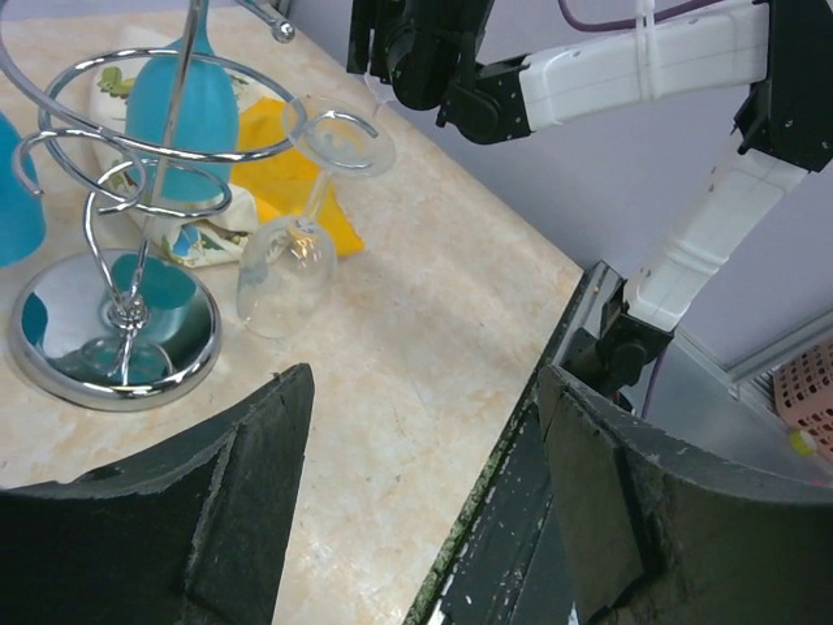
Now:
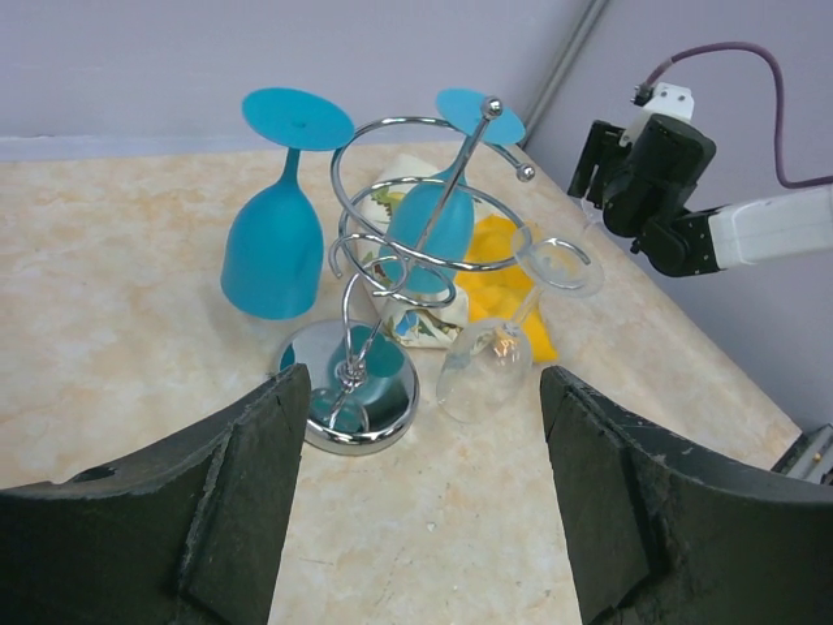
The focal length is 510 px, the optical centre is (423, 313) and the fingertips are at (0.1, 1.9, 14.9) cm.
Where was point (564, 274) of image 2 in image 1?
[350, 151]
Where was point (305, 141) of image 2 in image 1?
out of view
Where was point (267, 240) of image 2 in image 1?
out of view
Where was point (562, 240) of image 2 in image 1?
[342, 112]
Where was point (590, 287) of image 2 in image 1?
[381, 163]
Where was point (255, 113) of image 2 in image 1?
out of view
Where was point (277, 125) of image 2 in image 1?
out of view
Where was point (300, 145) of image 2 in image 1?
out of view
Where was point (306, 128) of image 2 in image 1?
out of view
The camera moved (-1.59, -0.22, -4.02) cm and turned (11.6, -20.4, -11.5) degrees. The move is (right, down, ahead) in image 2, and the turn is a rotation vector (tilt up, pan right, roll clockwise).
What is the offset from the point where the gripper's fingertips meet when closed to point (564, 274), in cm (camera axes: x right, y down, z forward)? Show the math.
In image 1: (350, 151)
Lens distortion: small
With the camera's turn undone = (350, 151) rotated by (-11.6, 20.4, 11.5) degrees = (556, 265)
Shift in y = 265 − 274 = -9 px, too small to triangulate
Depth ≈ 34.0 cm
Right of the camera = (x − centre x) × depth / focal length = (564 − 423) × 34.0 / 510 = 9.4 cm
Down from the camera = (y − centre y) × depth / focal length = (274 − 313) × 34.0 / 510 = -2.6 cm
Offset = (right, down, depth) − fingertips = (9.4, -2.6, 34.0) − (0.1, 1.9, 14.9) = (9.3, -4.5, 19.1) cm
Between the fingers? no
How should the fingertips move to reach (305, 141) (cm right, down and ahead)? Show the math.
In image 1: out of view, so can't triangulate
Depth ≈ 32.5 cm
Right of the camera = (x − centre x) × depth / focal length = (305 − 423) × 32.5 / 510 = -7.5 cm
Down from the camera = (y − centre y) × depth / focal length = (141 − 313) × 32.5 / 510 = -11.0 cm
Offset = (right, down, depth) − fingertips = (-7.5, -11.0, 32.5) − (0.1, 1.9, 14.9) = (-7.6, -12.9, 17.6) cm
Between the fingers? no
